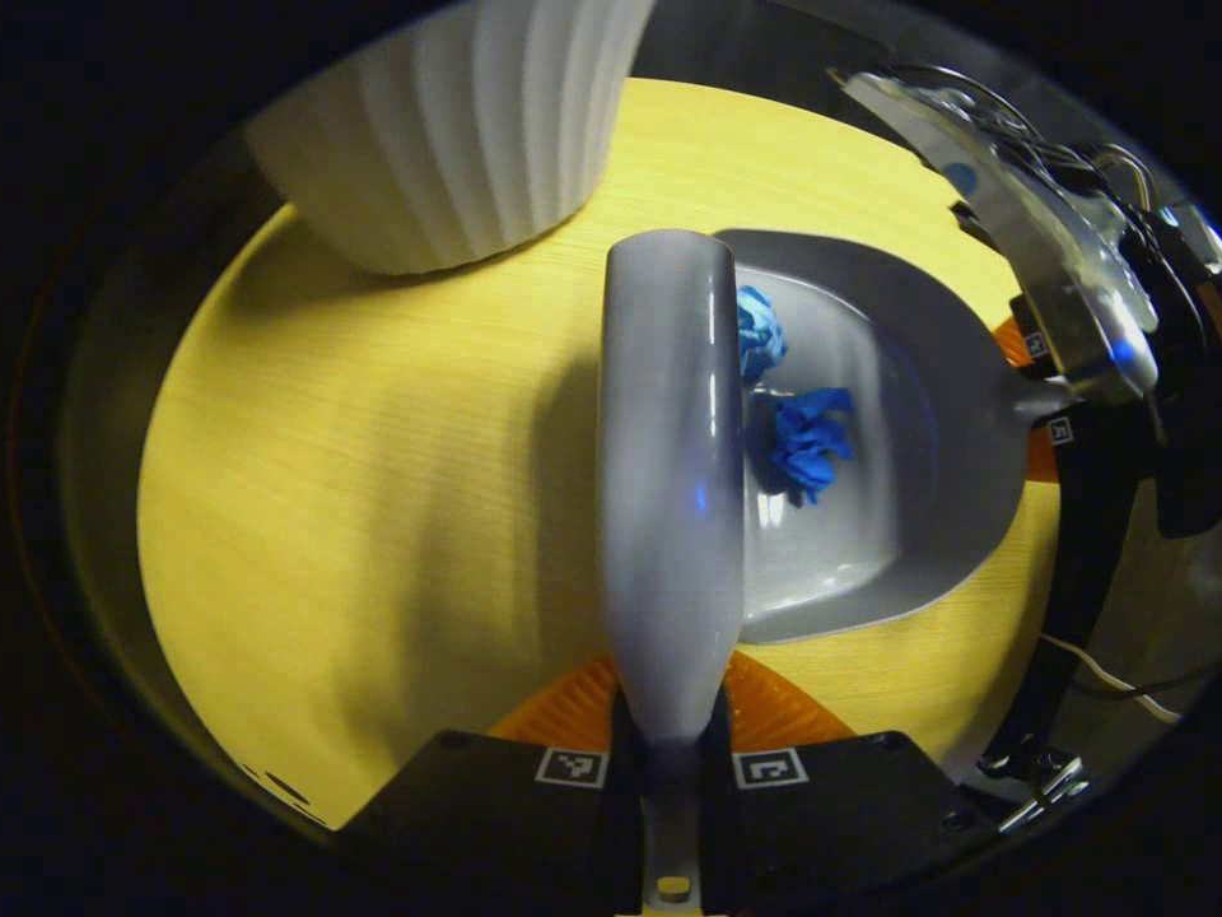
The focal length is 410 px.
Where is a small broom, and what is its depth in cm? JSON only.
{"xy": [671, 459], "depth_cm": 8.8}
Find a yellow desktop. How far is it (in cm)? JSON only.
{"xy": [368, 511], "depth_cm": 15.7}
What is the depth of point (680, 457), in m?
0.089
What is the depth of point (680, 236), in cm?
9.3
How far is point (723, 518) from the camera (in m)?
0.091
